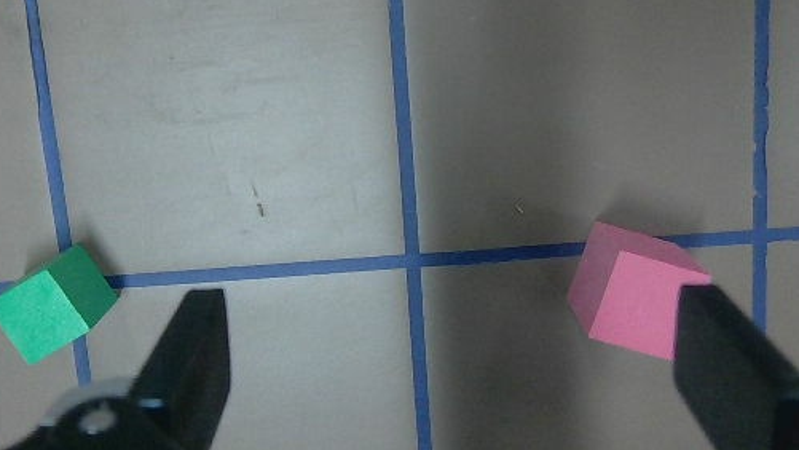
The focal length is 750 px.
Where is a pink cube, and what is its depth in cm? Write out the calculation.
Location: (638, 289)
Edges: (619, 345), (657, 238)
Apparent span = √((657 - 619)² + (345 - 238)²) = 114 px
Physical span ≈ 7.5 cm
Depth = focal length · physical span / apparent span = 750 · 7.5 / 114 = 49.3 cm
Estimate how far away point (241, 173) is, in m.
0.505
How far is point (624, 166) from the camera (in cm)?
50.3
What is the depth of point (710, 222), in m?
0.509
